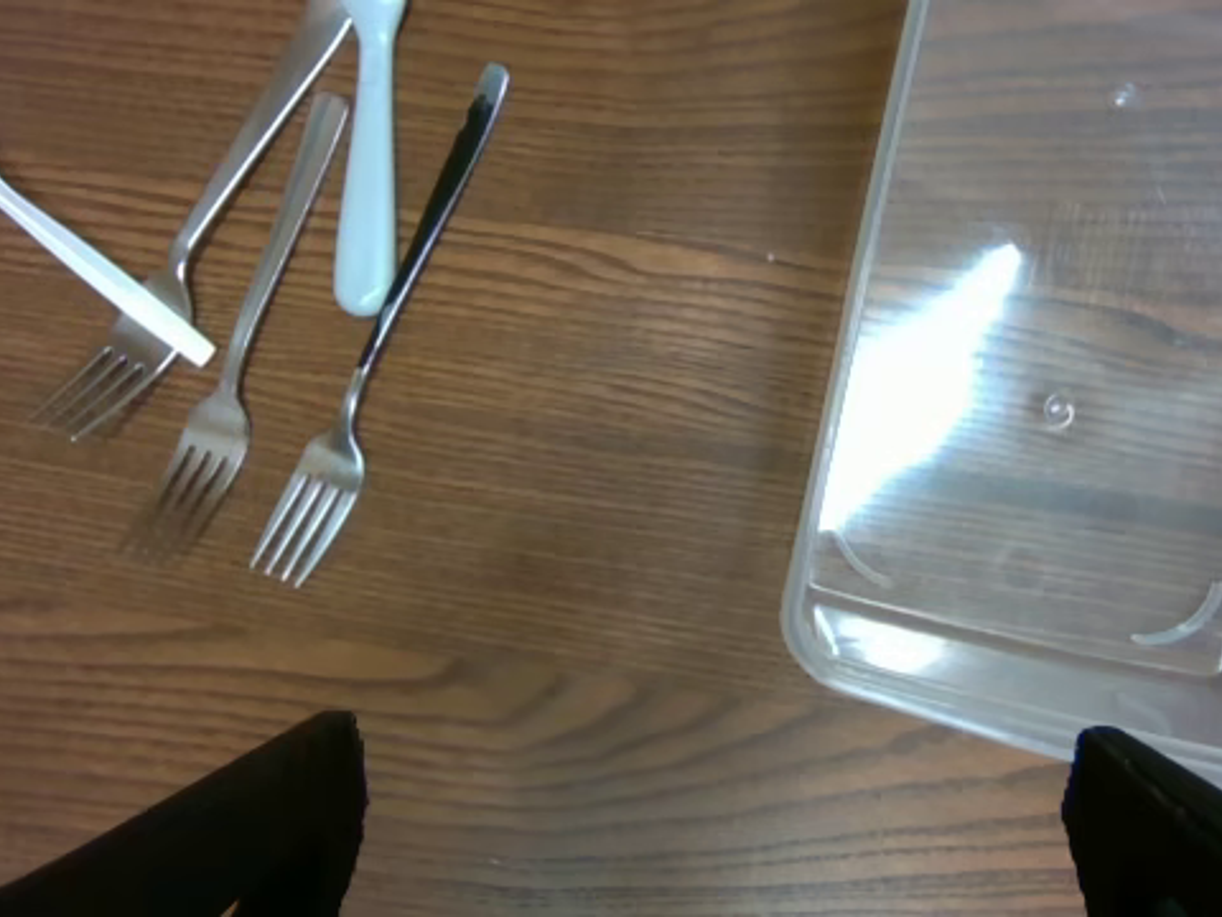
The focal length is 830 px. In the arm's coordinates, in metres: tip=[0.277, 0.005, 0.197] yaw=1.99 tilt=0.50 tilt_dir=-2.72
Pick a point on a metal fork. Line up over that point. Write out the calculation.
Metal fork: pixel (324, 485)
Spot straight below the gripper: (716, 581)
Offset right in the picture ≈ -0.144 m
Offset up in the picture ≈ 0.033 m
Picture right, in the arm's axes = (cos(yaw), sin(yaw)) = (cos(1.99), sin(1.99)) = (-0.407, 0.913)
Picture up, in the arm's axes = (-sin(yaw), cos(yaw)) = (-0.913, -0.407)
Move = offset right × picture right + offset up × picture up = -0.144 × (-0.407, 0.913) + 0.033 × (-0.913, -0.407) = (0.028, -0.145) m
New position = tip + move = (0.277, 0.005) + (0.028, -0.145) = (0.305, -0.140) m
Length of the move = √(0.028² + (-0.145)²) = 0.148 m
Lined up before moving (within 0.02 m)? 0.148 ≥ 0.02, so no
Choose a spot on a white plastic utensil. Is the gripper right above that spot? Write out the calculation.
White plastic utensil: pixel (365, 258)
Spot straight below the gripper: (716, 581)
Offset right in the picture ≈ -0.129 m
Offset up in the picture ≈ 0.116 m
Picture right, in the arm's axes = (cos(yaw), sin(yaw)) = (cos(1.99), sin(1.99)) = (-0.407, 0.913)
Picture up, in the arm's axes = (-sin(yaw), cos(yaw)) = (-0.913, -0.407)
Move = offset right × picture right + offset up × picture up = -0.129 × (-0.407, 0.913) + 0.116 × (-0.913, -0.407) = (-0.053, -0.165) m
New position = tip + move = (0.277, 0.005) + (-0.053, -0.165) = (0.224, -0.160) m
Length of the move = √((-0.053)² + (-0.165)²) = 0.173 m
Lined up (within 0.02 m)? 0.173 ≥ 0.02, so no
